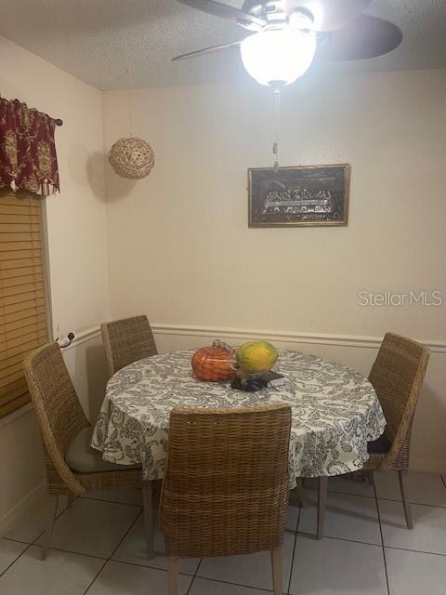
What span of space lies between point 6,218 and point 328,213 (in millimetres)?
1732

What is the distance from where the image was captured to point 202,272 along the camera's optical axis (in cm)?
291

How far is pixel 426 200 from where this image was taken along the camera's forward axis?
8.40 ft

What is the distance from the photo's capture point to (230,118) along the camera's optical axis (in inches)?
108

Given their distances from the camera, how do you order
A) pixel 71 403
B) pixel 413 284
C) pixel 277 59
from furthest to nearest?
pixel 413 284
pixel 71 403
pixel 277 59

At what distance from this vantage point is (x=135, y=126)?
2.88 m

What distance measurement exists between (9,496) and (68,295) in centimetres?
109

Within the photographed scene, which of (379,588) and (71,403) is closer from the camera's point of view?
(379,588)

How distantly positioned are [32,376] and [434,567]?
1893mm

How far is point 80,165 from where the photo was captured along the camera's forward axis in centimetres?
271

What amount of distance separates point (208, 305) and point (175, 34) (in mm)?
1530

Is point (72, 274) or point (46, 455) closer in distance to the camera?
point (46, 455)

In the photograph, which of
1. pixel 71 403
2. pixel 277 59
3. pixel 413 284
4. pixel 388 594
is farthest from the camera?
pixel 413 284

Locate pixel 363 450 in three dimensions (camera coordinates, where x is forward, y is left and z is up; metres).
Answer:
(1.77, -0.55, -0.60)

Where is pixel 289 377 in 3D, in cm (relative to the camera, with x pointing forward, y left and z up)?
(215, -32, -38)

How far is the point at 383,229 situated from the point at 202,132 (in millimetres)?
1243

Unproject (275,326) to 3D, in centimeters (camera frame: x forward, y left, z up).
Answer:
(285, -33, -18)

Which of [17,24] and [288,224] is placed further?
[288,224]

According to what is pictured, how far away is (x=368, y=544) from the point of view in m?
2.09

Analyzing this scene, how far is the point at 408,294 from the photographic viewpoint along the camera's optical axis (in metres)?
2.65

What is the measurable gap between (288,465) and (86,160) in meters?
2.15

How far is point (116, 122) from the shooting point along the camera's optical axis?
2.90 metres

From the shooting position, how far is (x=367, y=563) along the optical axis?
1.97 meters
